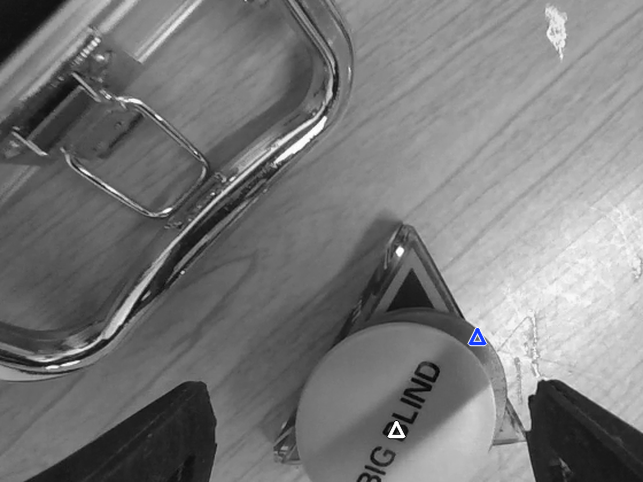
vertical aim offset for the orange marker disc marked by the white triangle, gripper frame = down: 1.2 cm
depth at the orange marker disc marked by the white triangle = 10.6 cm
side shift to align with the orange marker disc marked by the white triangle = right: 0.6 cm
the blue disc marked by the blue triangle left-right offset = right: 2.6 cm
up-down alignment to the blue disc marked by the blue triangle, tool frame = up: 0.5 cm
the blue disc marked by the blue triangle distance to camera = 11.1 cm
